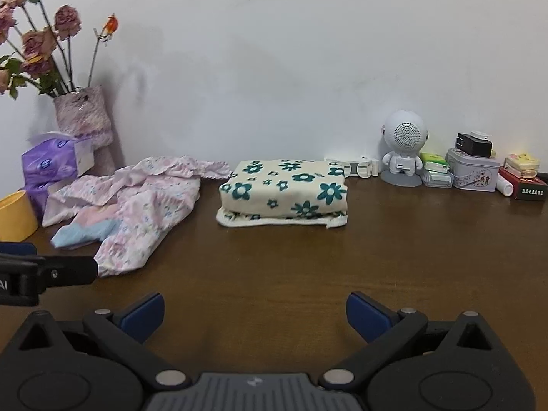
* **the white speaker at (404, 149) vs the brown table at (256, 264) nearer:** The brown table
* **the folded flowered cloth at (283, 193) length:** 16.2cm
